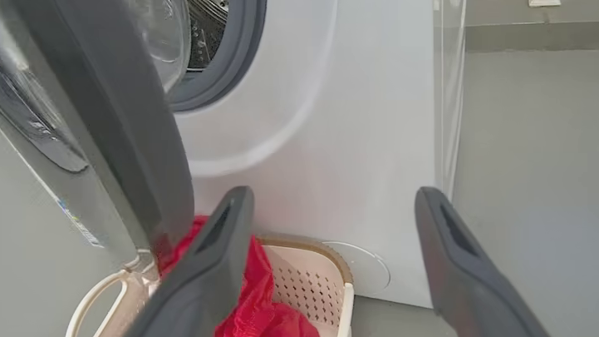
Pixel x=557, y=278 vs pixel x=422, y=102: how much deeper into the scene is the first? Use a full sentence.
From the viewpoint, pixel x=557, y=278 is farther than pixel x=422, y=102 by approximately 20.0 centimetres.
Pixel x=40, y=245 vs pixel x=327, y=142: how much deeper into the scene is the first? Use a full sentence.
From the viewpoint, pixel x=40, y=245 is farther than pixel x=327, y=142 by approximately 42.5 centimetres.
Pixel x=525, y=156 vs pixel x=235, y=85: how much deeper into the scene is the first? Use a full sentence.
From the viewpoint, pixel x=525, y=156 is farther than pixel x=235, y=85 by approximately 29.1 centimetres.
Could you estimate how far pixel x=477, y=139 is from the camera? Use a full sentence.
Relative to the camera, pixel x=477, y=139 sits at a depth of 73.9 centimetres.
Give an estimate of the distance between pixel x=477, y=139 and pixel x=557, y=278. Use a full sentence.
Measured point to point, pixel x=477, y=139 and pixel x=557, y=278 are 30.7 centimetres apart.
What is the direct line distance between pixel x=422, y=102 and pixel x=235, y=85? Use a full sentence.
The distance of pixel x=422, y=102 from pixel x=235, y=85 is about 17.9 centimetres.
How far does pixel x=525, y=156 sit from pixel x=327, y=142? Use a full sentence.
From pixel x=327, y=142 to pixel x=525, y=156 it is 48.2 centimetres.
